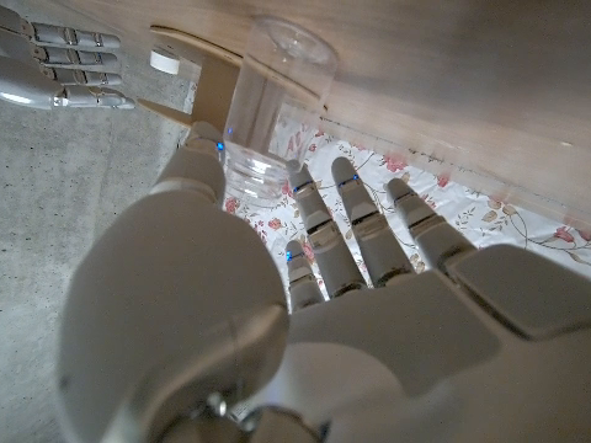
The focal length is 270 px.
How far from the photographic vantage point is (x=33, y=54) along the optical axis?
0.34 meters

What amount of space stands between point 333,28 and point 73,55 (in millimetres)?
432

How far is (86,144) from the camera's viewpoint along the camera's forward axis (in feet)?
2.72

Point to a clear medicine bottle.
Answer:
[267,105]

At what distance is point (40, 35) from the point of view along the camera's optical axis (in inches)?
13.42

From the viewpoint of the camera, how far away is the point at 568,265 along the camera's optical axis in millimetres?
488

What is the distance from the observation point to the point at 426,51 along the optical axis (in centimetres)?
9.5

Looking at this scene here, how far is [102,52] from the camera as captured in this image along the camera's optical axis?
398mm

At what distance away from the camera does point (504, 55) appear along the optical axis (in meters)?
0.08

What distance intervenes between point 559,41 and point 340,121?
31.2 cm

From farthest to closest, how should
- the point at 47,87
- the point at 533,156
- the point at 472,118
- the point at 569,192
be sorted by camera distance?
1. the point at 47,87
2. the point at 569,192
3. the point at 533,156
4. the point at 472,118

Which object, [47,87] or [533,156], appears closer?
[533,156]

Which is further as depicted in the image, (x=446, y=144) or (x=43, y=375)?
(x=43, y=375)

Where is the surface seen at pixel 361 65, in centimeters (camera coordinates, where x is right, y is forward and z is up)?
(3.2, 13.6, 7.0)

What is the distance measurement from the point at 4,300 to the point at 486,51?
1208 mm

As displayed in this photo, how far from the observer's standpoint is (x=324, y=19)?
0.341 ft

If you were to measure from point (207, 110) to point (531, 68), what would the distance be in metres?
0.27

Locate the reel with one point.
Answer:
(174,60)

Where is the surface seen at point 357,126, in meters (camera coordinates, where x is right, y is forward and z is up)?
(0.079, 0.349, 0.110)
